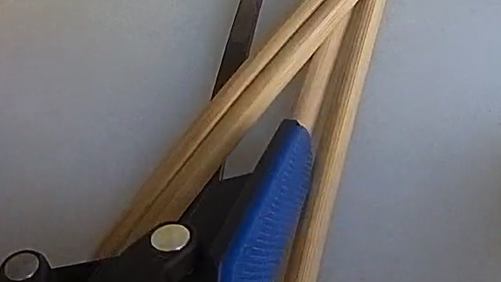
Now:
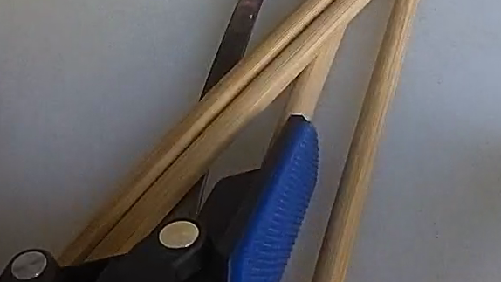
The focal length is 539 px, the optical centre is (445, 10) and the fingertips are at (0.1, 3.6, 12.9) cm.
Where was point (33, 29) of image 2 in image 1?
[54, 53]
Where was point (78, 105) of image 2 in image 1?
[102, 115]
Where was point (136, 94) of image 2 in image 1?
[155, 98]
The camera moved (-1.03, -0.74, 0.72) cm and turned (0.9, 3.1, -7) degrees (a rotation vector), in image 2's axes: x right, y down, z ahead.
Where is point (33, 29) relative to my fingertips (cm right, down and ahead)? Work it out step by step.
Match in image 1: (54, 53)
Lens distortion: too large to triangulate
Depth: about 14.3 cm
Right of the camera: about -14.0 cm
Down from the camera: about 0.6 cm
From the fingertips = (right, down, depth) - fingertips = (-14.0, 0.6, 14.3) - (0.1, 3.6, 12.9) = (-14.1, -3.0, 1.4) cm
Would the fingertips close on that exact spot? no
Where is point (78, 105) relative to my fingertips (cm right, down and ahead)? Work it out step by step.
Match in image 1: (102, 115)
Lens distortion: too large to triangulate
Depth: about 12.7 cm
Right of the camera: about -10.5 cm
Down from the camera: about 2.7 cm
From the fingertips = (right, down, depth) - fingertips = (-10.5, 2.7, 12.7) - (0.1, 3.6, 12.9) = (-10.6, -0.9, -0.2) cm
Would the fingertips close on that exact spot? no
